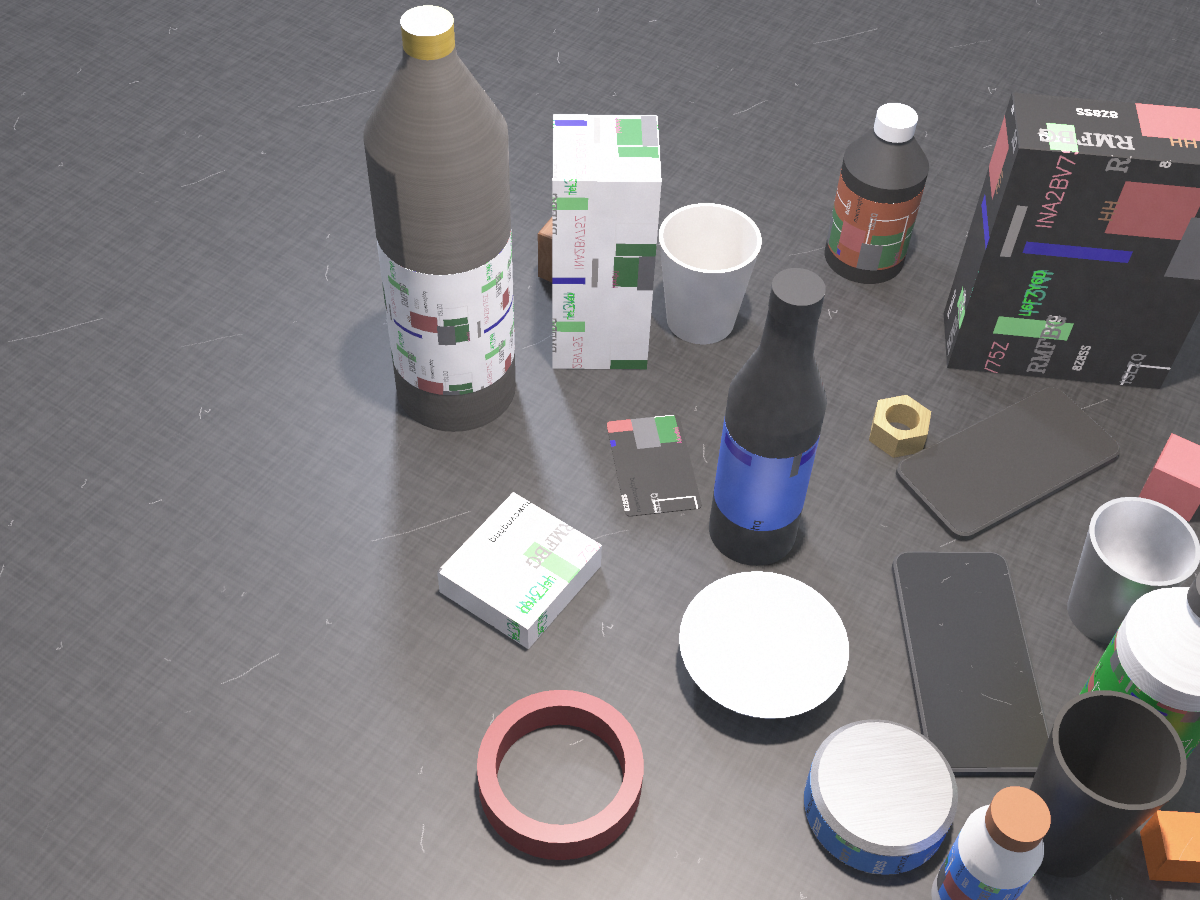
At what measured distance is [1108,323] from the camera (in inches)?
39.33

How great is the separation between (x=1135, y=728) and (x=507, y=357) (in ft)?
1.549

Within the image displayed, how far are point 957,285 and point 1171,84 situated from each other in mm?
416

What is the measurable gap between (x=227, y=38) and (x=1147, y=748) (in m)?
1.001

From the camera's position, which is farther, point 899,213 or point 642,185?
point 899,213

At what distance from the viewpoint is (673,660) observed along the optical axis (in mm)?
886

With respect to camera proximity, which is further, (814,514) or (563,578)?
(814,514)

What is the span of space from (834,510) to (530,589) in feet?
0.743

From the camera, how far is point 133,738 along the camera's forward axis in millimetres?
842

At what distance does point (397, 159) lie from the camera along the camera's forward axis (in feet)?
2.690

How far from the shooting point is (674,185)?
1.178 m

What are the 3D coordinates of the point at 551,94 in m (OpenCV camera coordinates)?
(-0.044, -0.321, 1.253)

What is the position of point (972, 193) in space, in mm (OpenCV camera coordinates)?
(317, -218, 1182)

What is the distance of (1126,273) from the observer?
96.1cm

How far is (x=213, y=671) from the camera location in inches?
34.35

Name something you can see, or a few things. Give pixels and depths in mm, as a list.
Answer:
- box [604, 239]: 941 mm
- nut [902, 415]: 1011 mm

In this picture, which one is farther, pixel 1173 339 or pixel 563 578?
pixel 1173 339

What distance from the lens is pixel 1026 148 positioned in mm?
890
